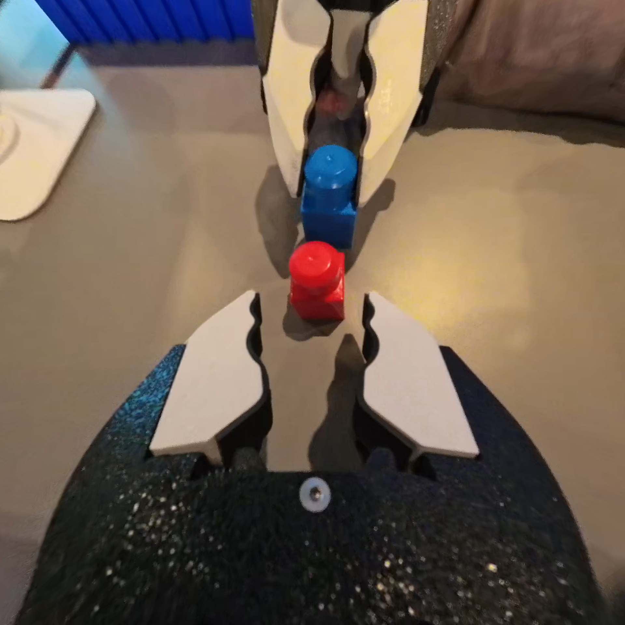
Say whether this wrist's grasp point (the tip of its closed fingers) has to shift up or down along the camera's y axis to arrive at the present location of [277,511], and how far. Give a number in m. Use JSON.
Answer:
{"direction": "down", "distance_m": 0.045}

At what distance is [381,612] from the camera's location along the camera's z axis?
0.123ft

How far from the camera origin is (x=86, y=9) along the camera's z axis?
0.937ft

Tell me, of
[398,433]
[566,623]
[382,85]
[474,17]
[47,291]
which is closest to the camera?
[566,623]

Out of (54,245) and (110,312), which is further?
(54,245)

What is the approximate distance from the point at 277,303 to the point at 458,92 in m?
0.23

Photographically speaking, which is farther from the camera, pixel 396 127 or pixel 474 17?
pixel 474 17

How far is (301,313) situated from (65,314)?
0.641ft

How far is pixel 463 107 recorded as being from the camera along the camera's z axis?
223mm

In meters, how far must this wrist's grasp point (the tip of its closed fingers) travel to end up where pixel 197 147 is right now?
0.21

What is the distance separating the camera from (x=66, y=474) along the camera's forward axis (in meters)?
0.17

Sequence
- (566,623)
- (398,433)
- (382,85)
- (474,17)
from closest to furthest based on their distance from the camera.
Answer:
1. (566,623)
2. (398,433)
3. (382,85)
4. (474,17)

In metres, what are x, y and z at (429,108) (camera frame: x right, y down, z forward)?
(0.095, -0.166, 0.213)

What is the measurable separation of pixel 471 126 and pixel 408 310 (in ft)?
0.56

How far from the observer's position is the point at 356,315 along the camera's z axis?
0.18 meters

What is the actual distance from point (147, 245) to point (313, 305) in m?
0.16

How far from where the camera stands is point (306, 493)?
5.1 centimetres

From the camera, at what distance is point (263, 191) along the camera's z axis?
224 millimetres

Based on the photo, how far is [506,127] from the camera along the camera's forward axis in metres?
0.21

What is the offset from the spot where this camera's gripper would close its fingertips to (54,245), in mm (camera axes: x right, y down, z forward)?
(-231, -51, 90)

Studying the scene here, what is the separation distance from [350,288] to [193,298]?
0.12 meters

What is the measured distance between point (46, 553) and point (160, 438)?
0.075ft

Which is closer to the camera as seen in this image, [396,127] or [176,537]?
[176,537]

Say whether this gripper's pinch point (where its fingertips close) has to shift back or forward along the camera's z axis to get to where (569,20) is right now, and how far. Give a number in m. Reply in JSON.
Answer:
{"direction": "forward", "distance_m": 0.024}

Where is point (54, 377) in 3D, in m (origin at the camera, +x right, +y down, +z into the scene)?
(-0.193, 0.048, 0.196)

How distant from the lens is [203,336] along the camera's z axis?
95 millimetres

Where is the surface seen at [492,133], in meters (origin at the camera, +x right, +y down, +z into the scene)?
(0.146, -0.145, 0.212)
